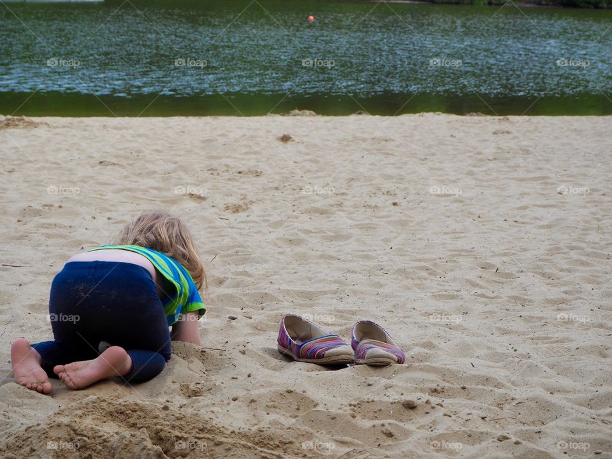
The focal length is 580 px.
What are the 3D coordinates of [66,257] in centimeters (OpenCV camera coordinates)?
(-186, 22, 455)

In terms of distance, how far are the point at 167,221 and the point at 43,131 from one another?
254 inches

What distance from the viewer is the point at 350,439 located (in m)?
2.41

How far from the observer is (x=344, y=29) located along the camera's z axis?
28969mm

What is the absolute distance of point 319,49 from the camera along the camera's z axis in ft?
76.2

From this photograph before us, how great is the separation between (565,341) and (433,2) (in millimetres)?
44677

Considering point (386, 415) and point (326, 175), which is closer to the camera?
point (386, 415)

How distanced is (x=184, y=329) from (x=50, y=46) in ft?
66.6

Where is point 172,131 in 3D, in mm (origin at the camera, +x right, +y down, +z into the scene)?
(-2067, -1514, 9047)

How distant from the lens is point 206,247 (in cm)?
490

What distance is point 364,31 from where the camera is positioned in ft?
95.0

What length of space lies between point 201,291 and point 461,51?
23.2 m

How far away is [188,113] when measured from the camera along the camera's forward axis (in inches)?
505

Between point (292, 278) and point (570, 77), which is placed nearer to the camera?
point (292, 278)

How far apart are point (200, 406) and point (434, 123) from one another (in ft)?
29.6

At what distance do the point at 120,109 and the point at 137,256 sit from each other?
11.1 m

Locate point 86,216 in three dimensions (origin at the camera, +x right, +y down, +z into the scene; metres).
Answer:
(-2.04, -0.12, 5.42)

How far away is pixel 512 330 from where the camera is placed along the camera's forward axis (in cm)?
360

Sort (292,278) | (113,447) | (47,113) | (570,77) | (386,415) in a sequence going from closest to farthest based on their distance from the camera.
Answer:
(113,447) < (386,415) < (292,278) < (47,113) < (570,77)

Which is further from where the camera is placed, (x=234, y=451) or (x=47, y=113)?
(x=47, y=113)

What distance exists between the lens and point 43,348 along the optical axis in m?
2.79

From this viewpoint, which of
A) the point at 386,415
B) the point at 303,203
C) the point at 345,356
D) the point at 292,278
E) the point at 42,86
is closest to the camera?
the point at 386,415

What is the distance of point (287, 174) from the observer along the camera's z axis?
7039 millimetres
